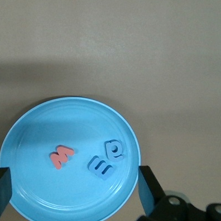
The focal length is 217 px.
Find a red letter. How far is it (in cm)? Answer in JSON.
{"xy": [62, 157], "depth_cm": 30.8}
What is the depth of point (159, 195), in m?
0.11
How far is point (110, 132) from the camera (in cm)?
31.6
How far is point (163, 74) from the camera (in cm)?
32.3
